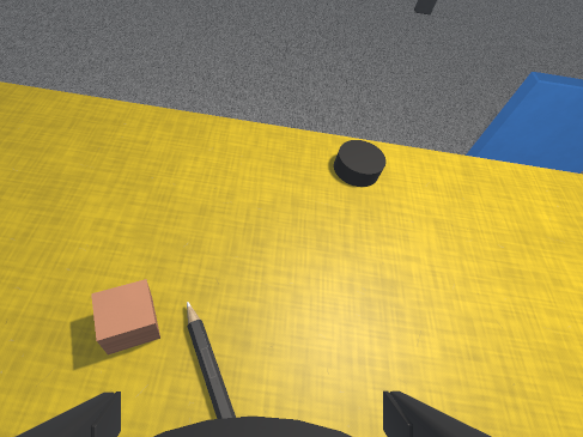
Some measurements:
From the wrist cam's viewpoint, getting the tool on the cap at (359,163) means going up.
My fingers reach the block at (125,316) once I move 73 mm left, 5 mm up and 87 mm forward.
Measured left/right from the fingertips, the pencil at (208,366) sits 26 mm left.
For alignment with the cap at (359,163), the direction of travel is right.
Counting only the direction the gripper points, the pencil at (208,366) is ahead of the jaw tips by 93 mm.
Along the tool axis, the cap at (359,163) sits beyond the tool tip by 196 mm.
The displacement from the fingertips to pixel (508,232) in the end-effector frame is 219 mm right, 47 mm up and 187 mm forward.
